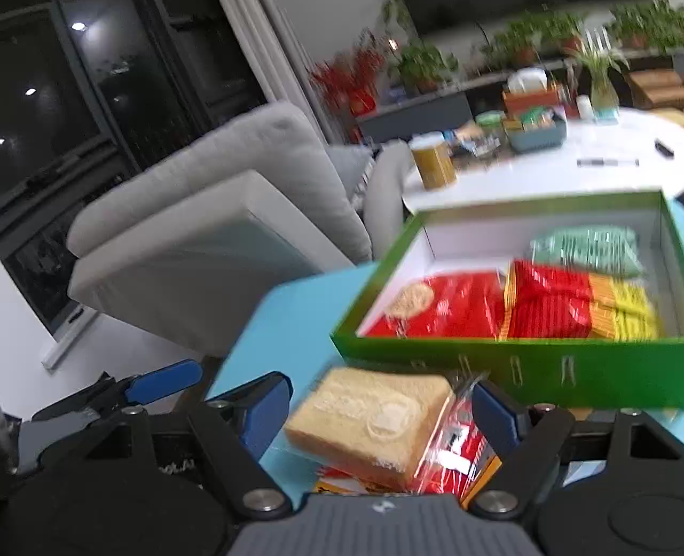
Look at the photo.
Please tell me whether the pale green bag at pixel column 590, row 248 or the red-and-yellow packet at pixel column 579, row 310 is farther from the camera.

The pale green bag.

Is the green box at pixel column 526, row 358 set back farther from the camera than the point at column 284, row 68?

No

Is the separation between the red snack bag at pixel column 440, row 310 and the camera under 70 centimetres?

Yes

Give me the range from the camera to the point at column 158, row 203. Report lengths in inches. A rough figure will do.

Roughly 24 inches from the viewpoint.

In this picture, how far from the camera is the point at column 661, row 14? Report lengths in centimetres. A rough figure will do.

Close to 137 centimetres.

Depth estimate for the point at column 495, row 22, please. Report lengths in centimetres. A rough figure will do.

The camera is 188 centimetres from the point at column 495, row 22.

